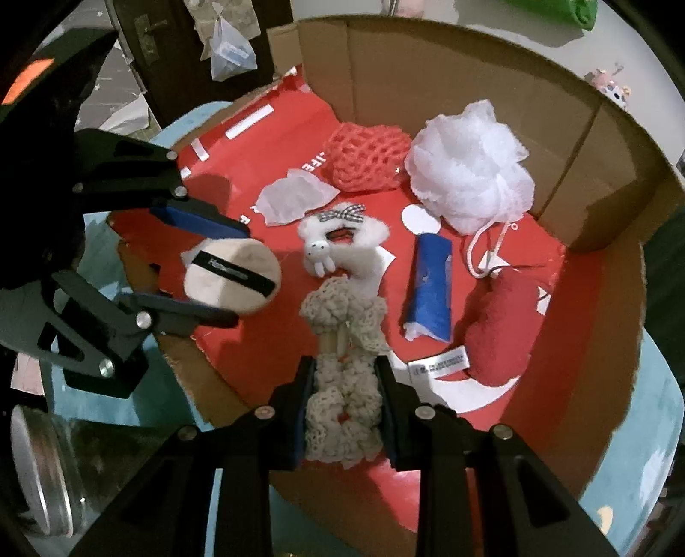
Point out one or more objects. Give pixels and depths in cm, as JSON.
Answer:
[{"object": "blue roll", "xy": [430, 291], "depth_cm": 14.7}]

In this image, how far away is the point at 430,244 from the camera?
0.167 meters

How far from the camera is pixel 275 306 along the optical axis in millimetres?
168

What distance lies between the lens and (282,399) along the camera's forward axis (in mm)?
87

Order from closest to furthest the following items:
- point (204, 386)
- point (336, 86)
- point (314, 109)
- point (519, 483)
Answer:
point (519, 483) → point (204, 386) → point (336, 86) → point (314, 109)

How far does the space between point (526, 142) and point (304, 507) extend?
266 mm

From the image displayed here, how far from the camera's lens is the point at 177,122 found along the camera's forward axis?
0.354m

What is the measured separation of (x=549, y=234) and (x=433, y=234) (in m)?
0.122

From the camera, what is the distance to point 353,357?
0.111 metres

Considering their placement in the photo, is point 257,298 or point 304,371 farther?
point 257,298

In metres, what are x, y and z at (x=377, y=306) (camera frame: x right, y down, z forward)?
(0.015, 0.004, 0.116)

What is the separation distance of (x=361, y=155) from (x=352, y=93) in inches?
4.71

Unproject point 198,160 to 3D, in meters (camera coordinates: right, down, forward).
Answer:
(-0.141, -0.133, 0.202)

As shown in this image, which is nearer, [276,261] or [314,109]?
[276,261]

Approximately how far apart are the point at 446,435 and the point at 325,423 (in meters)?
0.042

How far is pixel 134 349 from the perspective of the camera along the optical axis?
87 millimetres

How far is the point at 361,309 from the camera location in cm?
11.4

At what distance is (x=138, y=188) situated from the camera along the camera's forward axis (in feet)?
0.308
